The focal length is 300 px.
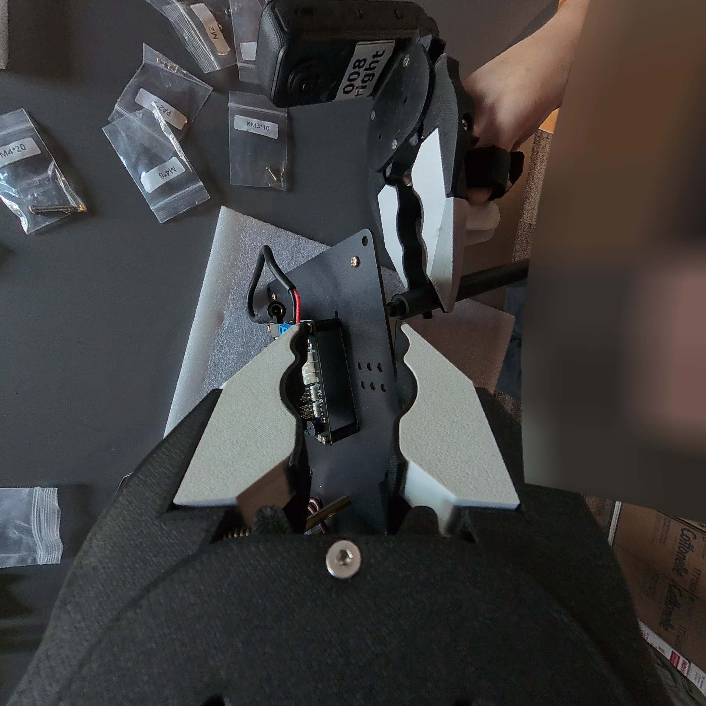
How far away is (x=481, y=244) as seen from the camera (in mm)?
278

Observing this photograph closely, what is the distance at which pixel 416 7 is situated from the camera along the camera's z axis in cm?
18.2

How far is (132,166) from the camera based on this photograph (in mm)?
201

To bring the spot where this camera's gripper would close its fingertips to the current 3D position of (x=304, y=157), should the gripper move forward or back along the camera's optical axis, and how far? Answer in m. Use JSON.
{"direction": "forward", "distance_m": 0.076}

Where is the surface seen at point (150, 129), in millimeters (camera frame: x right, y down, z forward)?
(-137, -151, 200)

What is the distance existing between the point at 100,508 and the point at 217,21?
35.7 cm

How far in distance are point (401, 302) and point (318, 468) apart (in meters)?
0.138

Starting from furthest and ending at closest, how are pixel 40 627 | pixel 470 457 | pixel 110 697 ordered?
pixel 40 627 > pixel 470 457 > pixel 110 697

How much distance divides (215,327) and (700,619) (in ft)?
9.129

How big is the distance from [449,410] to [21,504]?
303 mm

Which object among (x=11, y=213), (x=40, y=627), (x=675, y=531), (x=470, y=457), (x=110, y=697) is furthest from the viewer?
(x=675, y=531)

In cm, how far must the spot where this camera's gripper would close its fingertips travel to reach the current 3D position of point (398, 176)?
13.2

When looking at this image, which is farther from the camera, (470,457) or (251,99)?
(251,99)

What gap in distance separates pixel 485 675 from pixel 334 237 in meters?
0.248

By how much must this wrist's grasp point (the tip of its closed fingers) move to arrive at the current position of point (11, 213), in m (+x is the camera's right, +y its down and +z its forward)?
(-0.216, -0.074, 0.035)

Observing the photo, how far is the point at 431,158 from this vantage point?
6.81 inches

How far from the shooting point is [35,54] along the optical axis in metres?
0.181

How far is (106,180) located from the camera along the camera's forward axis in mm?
198

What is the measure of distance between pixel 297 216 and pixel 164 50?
0.422 feet

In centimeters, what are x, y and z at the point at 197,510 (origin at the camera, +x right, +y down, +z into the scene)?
(-3.2, 3.3, 6.2)

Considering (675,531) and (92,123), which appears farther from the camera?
(675,531)

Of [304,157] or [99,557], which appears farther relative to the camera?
[304,157]

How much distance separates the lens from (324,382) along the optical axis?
16.0 centimetres

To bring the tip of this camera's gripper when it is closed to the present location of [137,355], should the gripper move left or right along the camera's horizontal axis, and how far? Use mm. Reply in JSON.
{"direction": "left", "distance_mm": 157}

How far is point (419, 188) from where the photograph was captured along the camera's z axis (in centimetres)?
18.3

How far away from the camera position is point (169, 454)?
73 millimetres

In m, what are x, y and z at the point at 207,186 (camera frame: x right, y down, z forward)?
(-0.105, -0.120, 0.214)
